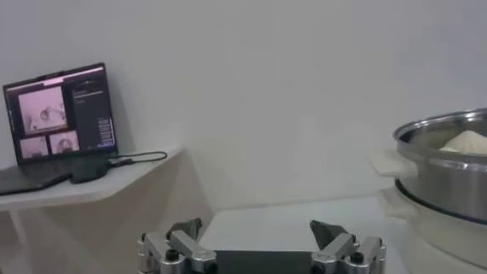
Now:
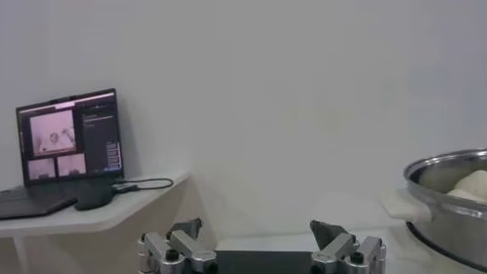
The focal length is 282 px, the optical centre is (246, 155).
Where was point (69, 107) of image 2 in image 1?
[58, 84]
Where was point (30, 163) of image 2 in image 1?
[22, 142]
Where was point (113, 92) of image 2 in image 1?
[103, 66]
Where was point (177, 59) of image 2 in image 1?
[167, 30]
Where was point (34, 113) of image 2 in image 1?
[22, 90]
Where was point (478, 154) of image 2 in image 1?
[465, 115]
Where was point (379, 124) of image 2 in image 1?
[372, 92]
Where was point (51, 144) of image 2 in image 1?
[42, 122]
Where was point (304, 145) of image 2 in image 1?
[296, 115]
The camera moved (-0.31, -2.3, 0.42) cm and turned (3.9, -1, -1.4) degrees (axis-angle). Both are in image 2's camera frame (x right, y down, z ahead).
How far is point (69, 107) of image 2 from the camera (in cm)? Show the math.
In image 1: (58, 84)
Lens distortion: small
With the camera's turn undone = (58, 84) rotated by (-3.9, 1, 1.4) degrees = (69, 100)
Disparity in y = 100 - 107 = -7 px, too small to triangulate
Depth ≈ 79.6 cm
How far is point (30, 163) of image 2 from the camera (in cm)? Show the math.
In image 1: (22, 142)
Lens distortion: small
With the camera's turn undone = (22, 142) rotated by (-3.9, 1, 1.4) degrees = (30, 156)
Disparity in y = 156 - 163 = -7 px, too small to triangulate
Depth ≈ 83.9 cm
